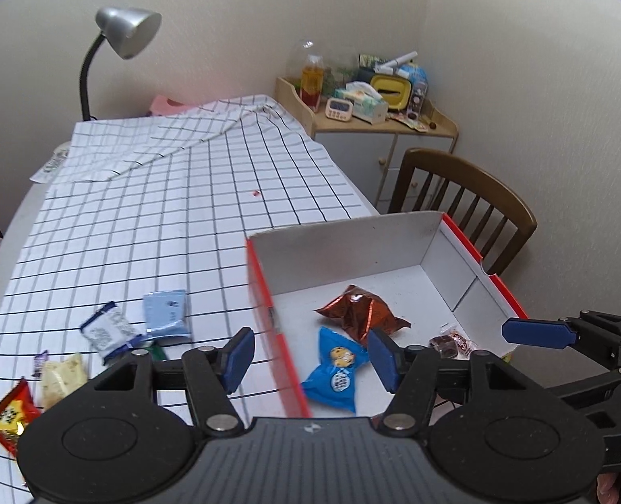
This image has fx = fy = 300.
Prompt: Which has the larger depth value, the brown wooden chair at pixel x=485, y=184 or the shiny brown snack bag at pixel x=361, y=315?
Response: The brown wooden chair is the farther one.

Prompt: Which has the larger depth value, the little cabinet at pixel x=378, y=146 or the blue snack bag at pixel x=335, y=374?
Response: The little cabinet is the farther one.

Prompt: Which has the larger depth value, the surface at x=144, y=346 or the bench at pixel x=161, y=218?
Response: The bench at pixel x=161, y=218 is the farther one.

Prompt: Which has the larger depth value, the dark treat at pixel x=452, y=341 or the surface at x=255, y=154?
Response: The surface at x=255, y=154 is the farther one.

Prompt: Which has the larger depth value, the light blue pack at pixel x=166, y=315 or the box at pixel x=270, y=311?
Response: The light blue pack is the farther one.

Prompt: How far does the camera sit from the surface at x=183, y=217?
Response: 19.5 in or so.

